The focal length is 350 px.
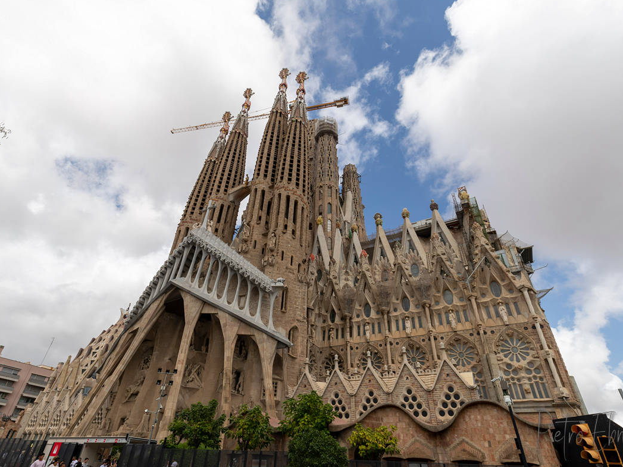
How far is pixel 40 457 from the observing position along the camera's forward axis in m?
11.7

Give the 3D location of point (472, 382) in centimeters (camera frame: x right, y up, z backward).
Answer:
(758, -701, -1673)

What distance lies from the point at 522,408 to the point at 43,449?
23.9m

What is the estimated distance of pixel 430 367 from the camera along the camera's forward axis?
23399 mm

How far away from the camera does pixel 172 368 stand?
2488 centimetres

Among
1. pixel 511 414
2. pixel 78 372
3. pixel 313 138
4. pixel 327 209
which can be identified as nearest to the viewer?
pixel 511 414

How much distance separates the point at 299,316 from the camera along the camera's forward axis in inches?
1064

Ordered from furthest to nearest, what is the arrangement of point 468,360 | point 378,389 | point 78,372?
point 78,372 → point 468,360 → point 378,389

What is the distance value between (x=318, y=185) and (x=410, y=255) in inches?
872

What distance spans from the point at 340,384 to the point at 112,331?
26.7 meters

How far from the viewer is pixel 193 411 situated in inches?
624

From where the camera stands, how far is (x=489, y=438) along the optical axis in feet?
44.0

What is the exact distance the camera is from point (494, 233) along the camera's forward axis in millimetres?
32141

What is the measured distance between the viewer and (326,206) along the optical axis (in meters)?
46.2

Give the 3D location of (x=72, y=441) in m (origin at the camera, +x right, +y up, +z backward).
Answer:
(-10.62, -9.25, -15.43)

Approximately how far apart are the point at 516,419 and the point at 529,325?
10.9m

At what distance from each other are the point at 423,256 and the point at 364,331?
845 centimetres

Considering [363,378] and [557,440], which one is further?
[363,378]

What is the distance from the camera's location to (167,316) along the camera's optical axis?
2688 cm

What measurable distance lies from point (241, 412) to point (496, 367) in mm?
15577

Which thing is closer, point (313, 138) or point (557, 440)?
point (557, 440)

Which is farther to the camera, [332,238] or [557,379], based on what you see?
[332,238]

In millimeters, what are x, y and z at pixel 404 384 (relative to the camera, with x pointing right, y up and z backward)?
(4548, -7396, -17394)
